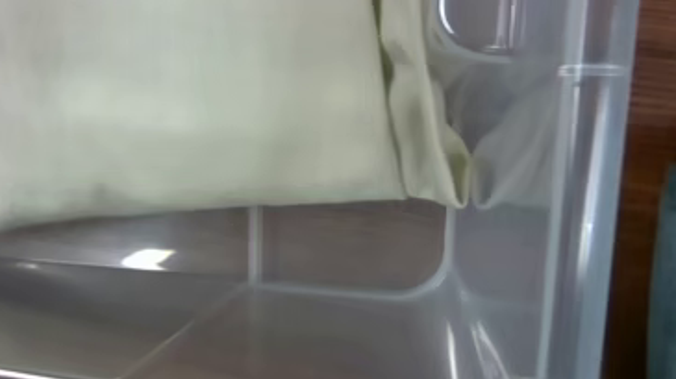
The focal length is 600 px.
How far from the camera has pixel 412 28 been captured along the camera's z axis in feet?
0.560

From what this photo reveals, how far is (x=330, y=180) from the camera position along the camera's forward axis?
184 millimetres

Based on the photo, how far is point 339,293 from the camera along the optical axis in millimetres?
232

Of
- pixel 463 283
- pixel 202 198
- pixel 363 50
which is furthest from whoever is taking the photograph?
pixel 463 283

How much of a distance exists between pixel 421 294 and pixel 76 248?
0.468 feet

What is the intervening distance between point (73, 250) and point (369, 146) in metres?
0.142

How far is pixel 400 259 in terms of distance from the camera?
0.226 meters

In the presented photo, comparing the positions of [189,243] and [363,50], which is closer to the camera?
[363,50]

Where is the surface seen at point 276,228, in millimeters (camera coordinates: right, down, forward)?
(-24, 15, 231)

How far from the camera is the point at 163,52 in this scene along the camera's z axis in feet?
0.607

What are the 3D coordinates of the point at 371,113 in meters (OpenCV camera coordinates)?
(0.009, -0.022, 0.177)

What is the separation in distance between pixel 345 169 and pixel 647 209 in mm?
111

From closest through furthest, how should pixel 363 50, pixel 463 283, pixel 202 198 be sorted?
pixel 363 50, pixel 202 198, pixel 463 283

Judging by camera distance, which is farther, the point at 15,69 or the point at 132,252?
the point at 132,252

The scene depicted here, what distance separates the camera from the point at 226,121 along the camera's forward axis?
185mm

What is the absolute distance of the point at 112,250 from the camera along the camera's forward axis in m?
0.244

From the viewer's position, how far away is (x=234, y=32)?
179mm

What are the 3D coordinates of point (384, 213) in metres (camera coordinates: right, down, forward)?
(0.017, 0.009, 0.224)

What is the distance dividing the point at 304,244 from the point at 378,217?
31mm

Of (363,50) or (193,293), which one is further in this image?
(193,293)

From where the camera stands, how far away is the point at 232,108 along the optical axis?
0.602 ft
